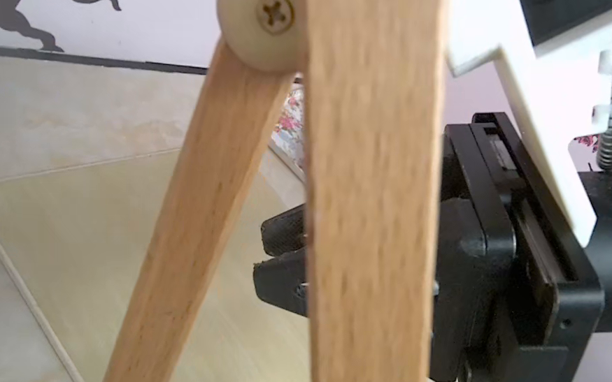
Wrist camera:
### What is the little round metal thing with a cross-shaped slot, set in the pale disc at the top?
It is the head of a cross-head screw.

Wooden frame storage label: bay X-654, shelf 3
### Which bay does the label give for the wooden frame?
Bay X-654

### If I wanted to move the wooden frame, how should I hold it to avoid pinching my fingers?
By the legs, away from the joint.

### How far is pixel (550, 154) beyond the round pale disc @ (262, 12) as seen from the camera in meters?
Approx. 0.043m.

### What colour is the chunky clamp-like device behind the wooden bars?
The clamp-like device is black.

